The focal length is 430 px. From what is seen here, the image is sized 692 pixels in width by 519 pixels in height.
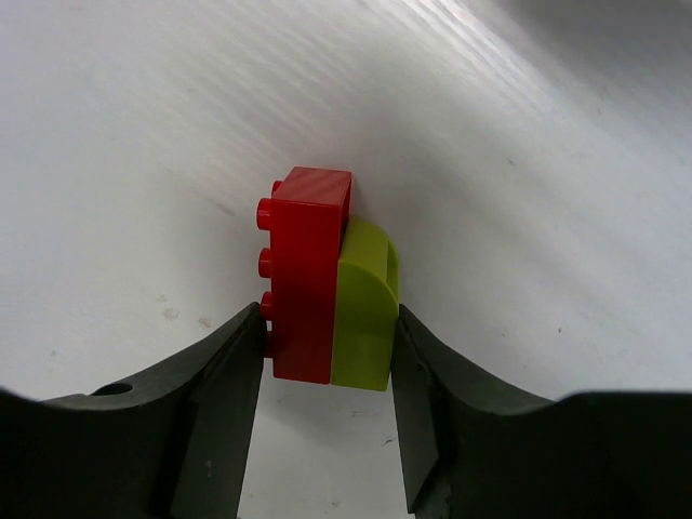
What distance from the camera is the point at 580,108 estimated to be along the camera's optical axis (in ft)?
0.424

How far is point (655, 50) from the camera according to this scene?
4.75 inches

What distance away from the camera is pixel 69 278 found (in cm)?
17.9

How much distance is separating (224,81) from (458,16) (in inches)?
2.96

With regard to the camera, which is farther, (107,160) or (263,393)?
(263,393)

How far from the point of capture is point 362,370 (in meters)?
0.138

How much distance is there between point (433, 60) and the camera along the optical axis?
12.8 centimetres

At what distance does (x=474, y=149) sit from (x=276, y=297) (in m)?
0.080

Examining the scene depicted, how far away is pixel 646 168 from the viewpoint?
0.135 m

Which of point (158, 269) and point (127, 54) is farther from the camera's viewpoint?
point (158, 269)

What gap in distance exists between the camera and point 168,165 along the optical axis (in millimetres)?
152

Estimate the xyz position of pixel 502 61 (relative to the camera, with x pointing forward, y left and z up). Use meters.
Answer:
(0.126, -0.047, 0.062)

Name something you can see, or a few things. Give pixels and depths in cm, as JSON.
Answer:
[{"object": "yellow-green lego", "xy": [366, 303], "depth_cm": 12.6}, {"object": "red lego", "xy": [308, 270], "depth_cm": 12.3}]

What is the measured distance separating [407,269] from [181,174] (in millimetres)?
90

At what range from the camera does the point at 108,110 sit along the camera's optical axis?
14.5 cm

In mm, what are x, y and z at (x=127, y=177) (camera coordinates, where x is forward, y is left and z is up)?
(155, 81, 33)

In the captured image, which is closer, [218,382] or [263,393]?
[218,382]
